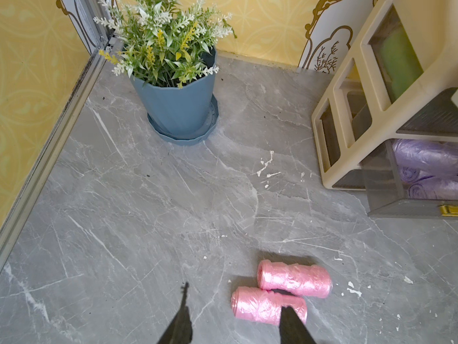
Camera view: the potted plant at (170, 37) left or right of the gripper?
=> left
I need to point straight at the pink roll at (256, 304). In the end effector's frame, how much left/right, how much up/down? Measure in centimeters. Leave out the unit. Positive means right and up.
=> [3.1, -17.0]
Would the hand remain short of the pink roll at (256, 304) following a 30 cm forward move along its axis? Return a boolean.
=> False
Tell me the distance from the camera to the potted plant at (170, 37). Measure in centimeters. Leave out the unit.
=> 26.5
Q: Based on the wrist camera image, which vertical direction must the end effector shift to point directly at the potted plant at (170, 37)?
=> up
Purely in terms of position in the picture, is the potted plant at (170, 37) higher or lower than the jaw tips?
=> Higher
